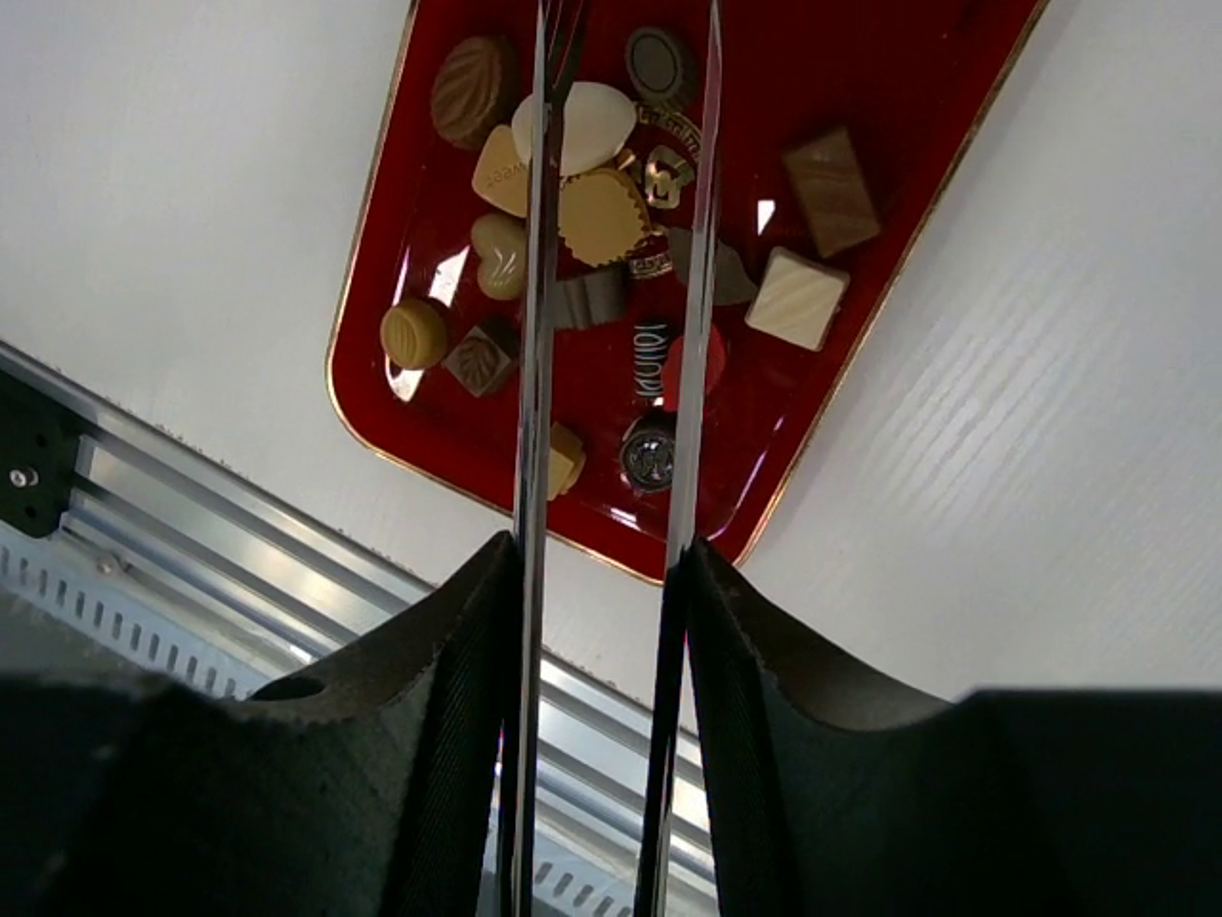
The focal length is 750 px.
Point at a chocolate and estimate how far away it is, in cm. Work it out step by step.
Pixel: (825, 172)
Endpoints: (812, 142), (854, 244)
Apparent size = √((854 − 812)² + (244 − 142)²) = 110 px
True size ≈ 3.2 cm
Depth = focal length × true size / apparent size = 750 × 3.2 / 110 = 21.8 cm
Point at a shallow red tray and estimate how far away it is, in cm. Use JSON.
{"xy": [905, 71], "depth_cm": 21.4}
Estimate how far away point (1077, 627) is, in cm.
26.0
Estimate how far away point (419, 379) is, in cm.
28.1
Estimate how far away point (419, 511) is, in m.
0.306
